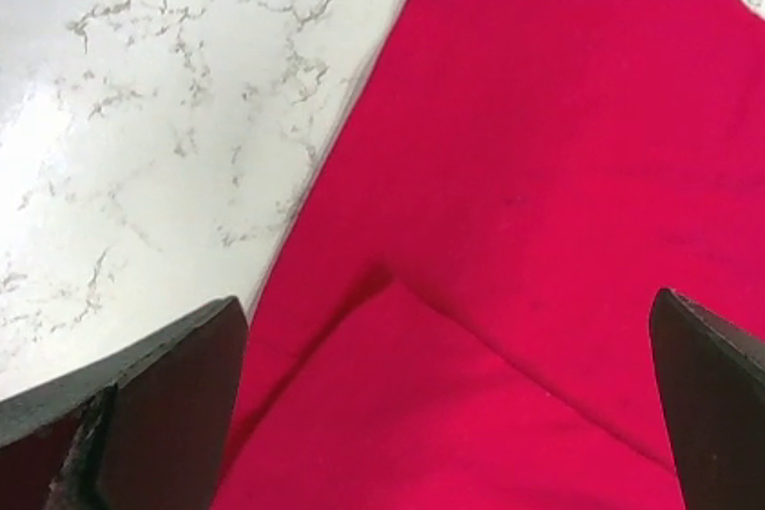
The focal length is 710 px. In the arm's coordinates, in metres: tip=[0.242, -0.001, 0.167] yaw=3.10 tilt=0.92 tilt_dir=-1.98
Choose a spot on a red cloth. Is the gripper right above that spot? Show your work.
Red cloth: pixel (581, 133)
Spot straight below the gripper: (286, 257)
Gap right in the picture: about 0.143 m
Gap up in the picture: about 0.055 m
Picture right, in the arm's axes = (cos(yaw), sin(yaw)) = (cos(3.10), sin(3.10)) = (-0.999, 0.042)
Picture up, in the arm's axes = (-sin(yaw), cos(yaw)) = (-0.042, -0.999)
Move = gap right * picture right + gap up * picture up = 0.143 * (-0.999, 0.042) + 0.055 * (-0.042, -0.999) = (-0.145, -0.049) m
Goal = tip + move = (0.242, -0.001) + (-0.145, -0.049) = (0.097, -0.050) m
Length of the move = sqrt((-0.145)^2 + (-0.049)^2) = 0.153 m
Lined up (within 0.02 m)? 0.153 >= 0.02, so no
